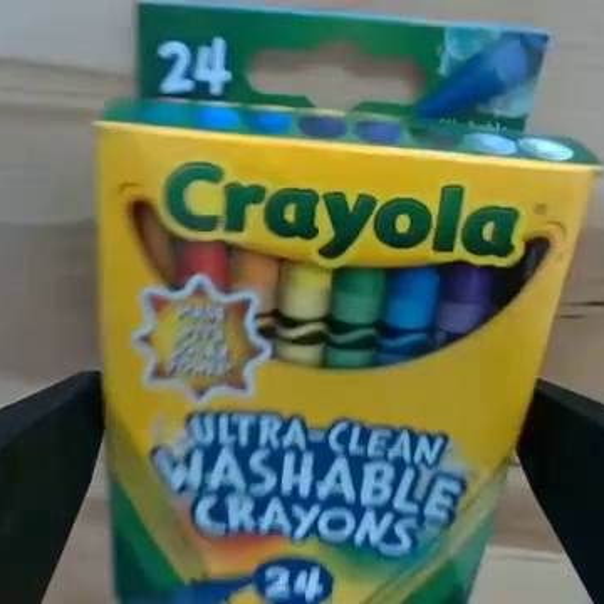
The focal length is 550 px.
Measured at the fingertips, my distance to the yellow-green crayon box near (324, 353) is 2.6 centimeters.
